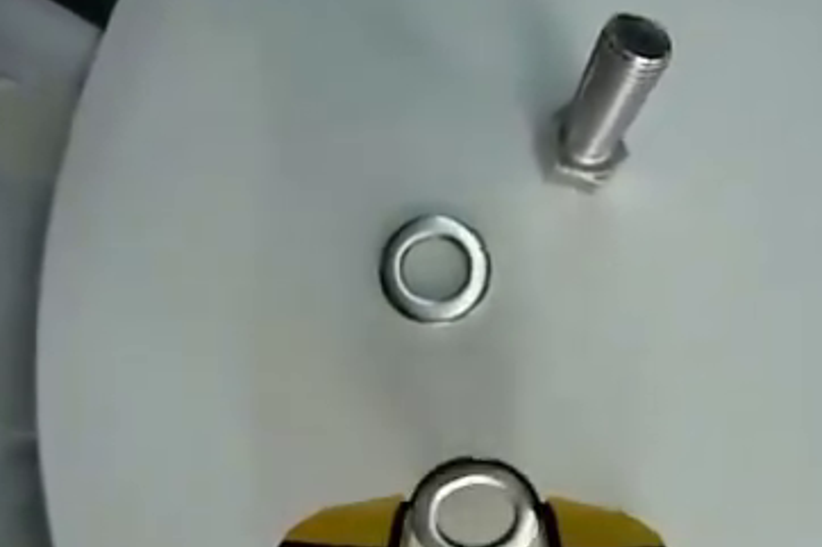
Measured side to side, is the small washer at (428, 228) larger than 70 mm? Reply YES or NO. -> NO
